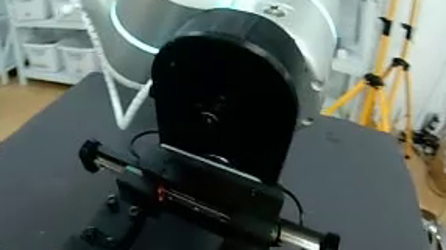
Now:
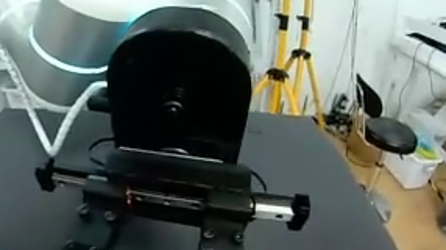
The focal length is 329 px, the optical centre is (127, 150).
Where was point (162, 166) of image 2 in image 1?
[197, 172]
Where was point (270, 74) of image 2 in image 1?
[367, 79]
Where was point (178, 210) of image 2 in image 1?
[206, 218]
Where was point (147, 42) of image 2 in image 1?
[192, 47]
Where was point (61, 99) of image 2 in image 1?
[137, 75]
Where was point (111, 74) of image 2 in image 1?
[156, 72]
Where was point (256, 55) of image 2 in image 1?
[356, 57]
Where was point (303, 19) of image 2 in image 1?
[407, 28]
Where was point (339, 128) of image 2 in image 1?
[424, 149]
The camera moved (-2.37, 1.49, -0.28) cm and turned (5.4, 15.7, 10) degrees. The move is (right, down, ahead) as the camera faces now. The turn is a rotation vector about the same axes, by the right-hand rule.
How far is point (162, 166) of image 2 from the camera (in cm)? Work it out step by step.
Match in image 1: (197, 172)
Lens distortion: small
Without the rotation = (197, 172) rotated by (-5.4, -15.7, -10) degrees = (112, 198)
Parallax in x = 112 − 162 = -50 px
Pixels from centre = 112 − 127 = -15 px
Depth = (focal length × move right − pixels from centre × move ahead) ÷ parallax = (329 × (-2.37) − (-15) × (-0.28)) ÷ (-50) = (-779.73 − 4.2) ÷ (-50) = -783.93 ÷ (-50) = 15.7 cm
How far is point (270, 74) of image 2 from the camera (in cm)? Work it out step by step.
Match in image 1: (367, 79)
Lens distortion: too large to triangulate
Depth ≈ 156.6 cm
